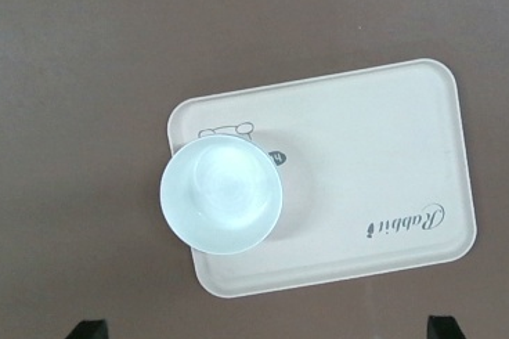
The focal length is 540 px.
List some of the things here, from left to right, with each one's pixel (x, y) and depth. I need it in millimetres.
- light blue bowl: [221, 194]; 561 mm
- white rectangular tray: [374, 170]; 574 mm

